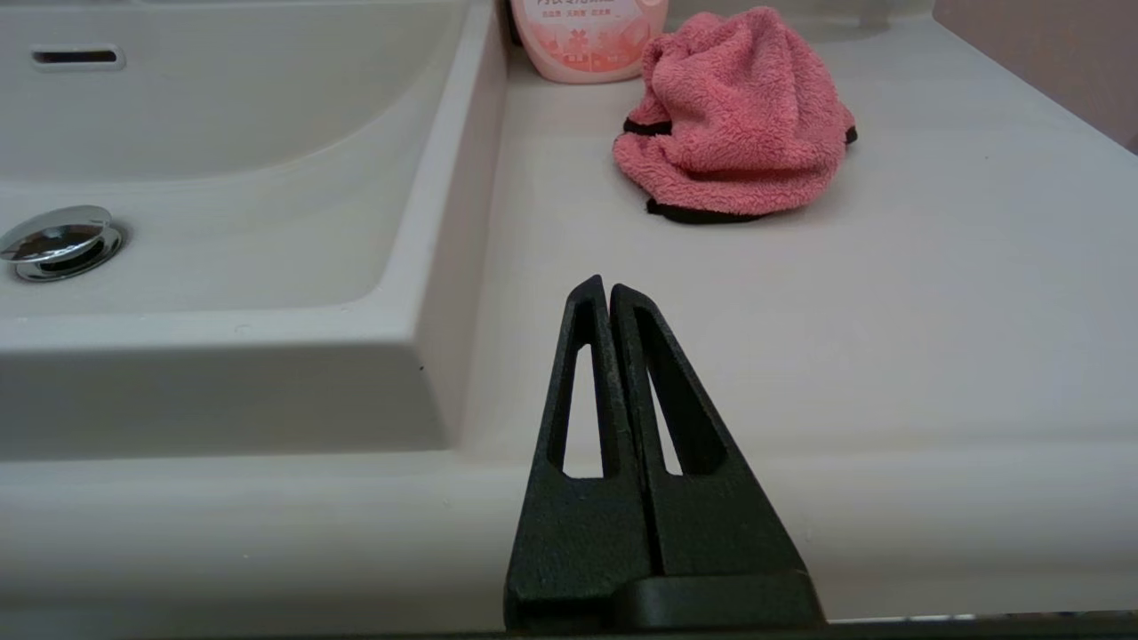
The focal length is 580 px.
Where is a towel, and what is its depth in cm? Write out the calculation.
Position in the image: (733, 112)
Edge pixels: (632, 182), (824, 65)
Span in pixels = √((824 − 632)² + (182 − 65)²) = 225 px
Actual span ≈ 11.9 cm
Depth = focal length × actual span / span in pixels = 580 × 11.9 / 225 = 30.7 cm
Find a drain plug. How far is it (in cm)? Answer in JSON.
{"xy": [57, 241], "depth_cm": 38.4}
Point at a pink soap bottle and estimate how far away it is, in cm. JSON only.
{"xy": [586, 36], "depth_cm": 39.5}
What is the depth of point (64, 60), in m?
0.40
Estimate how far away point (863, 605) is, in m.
0.20
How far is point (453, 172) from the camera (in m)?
0.25
